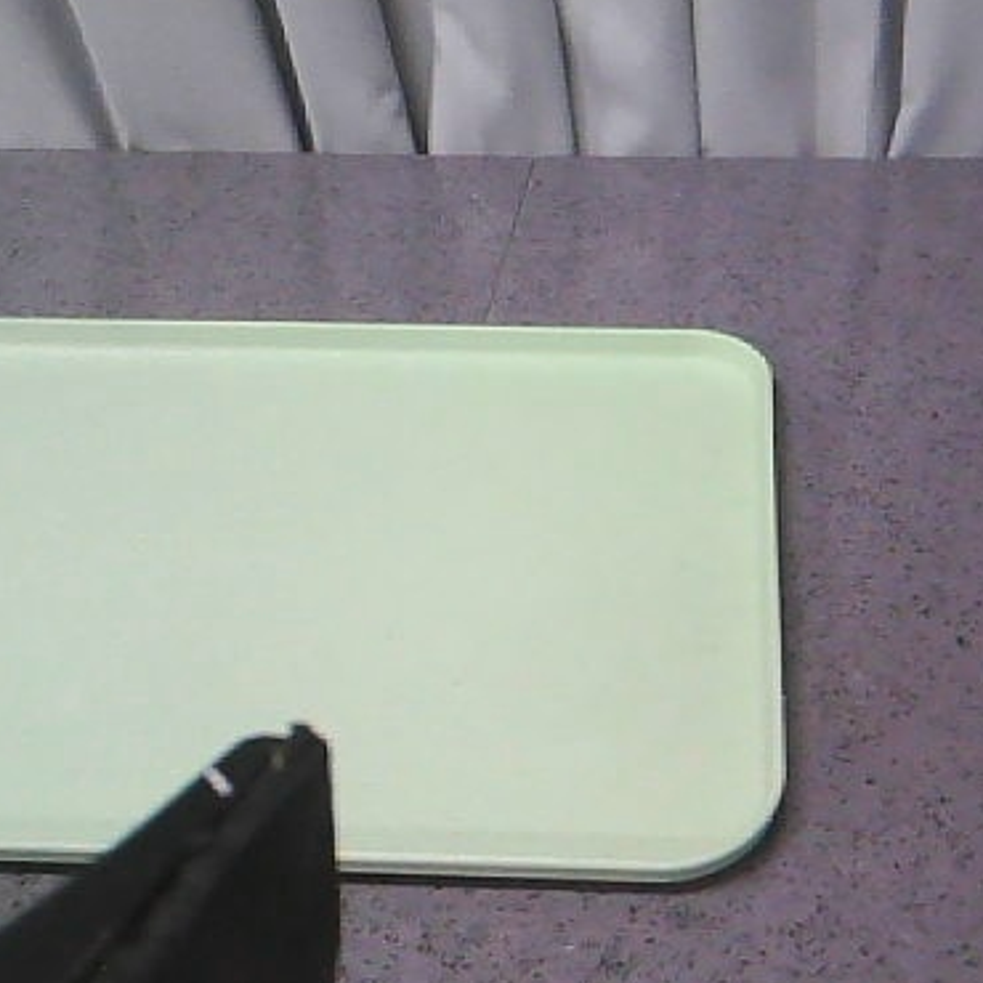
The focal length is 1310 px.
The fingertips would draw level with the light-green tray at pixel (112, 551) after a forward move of 31.9 cm.
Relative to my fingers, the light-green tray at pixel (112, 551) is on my left.
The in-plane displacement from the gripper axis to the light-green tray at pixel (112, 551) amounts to 19.3 cm left and 11.9 cm down.
